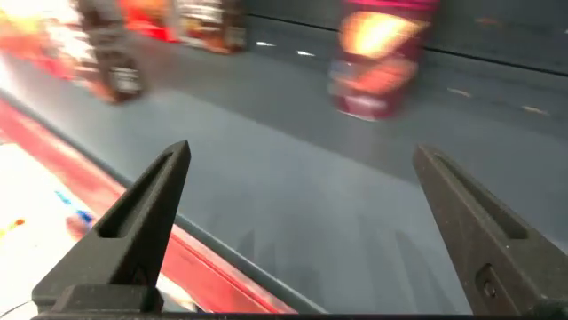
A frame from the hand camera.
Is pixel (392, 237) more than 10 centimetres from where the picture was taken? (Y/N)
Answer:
Y.
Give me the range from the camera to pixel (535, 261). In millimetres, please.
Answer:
69 millimetres.
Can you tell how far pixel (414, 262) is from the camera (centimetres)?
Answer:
20.2 centimetres.
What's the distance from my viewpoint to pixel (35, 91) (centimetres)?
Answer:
39.6 centimetres.
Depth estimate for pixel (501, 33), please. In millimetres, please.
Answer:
336 millimetres.
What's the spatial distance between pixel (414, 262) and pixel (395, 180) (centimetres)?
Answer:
8.3 centimetres.
